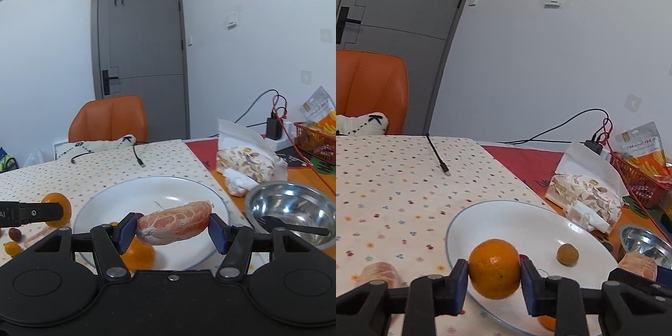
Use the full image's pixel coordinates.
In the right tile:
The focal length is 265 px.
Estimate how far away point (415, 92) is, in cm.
165.5
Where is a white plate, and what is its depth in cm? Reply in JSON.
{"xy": [506, 220], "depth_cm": 33.3}
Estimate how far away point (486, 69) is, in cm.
131.7
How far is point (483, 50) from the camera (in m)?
1.325
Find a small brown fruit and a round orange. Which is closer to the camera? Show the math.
Small brown fruit: pixel (567, 254), depth ≈ 31.0 cm
Round orange: pixel (494, 267), depth ≈ 14.5 cm
Depths: 14.5 < 31.0
Closer: round orange
